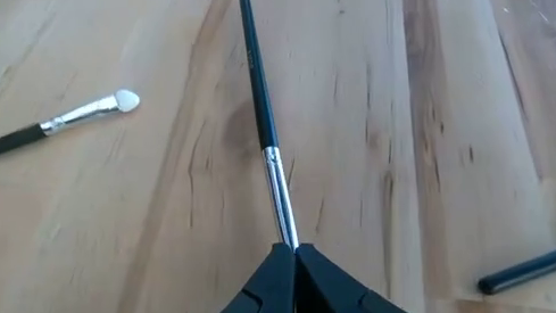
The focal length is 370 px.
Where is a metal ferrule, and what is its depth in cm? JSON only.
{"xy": [100, 107], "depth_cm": 15.1}
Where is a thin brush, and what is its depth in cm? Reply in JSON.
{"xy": [123, 101], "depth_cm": 15.3}
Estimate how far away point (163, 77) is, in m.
0.162
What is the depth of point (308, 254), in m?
0.097
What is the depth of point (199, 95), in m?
0.156
